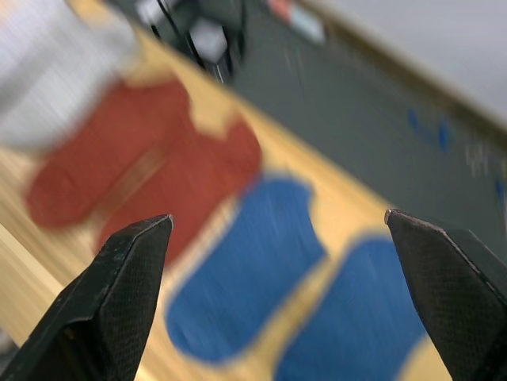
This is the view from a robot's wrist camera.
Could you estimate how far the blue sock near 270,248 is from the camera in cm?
roughly 28.9 centimetres
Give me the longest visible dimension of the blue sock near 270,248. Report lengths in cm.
roughly 18.0 centimetres
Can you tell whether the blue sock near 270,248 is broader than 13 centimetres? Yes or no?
no
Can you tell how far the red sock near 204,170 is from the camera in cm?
roughly 31.5 centimetres
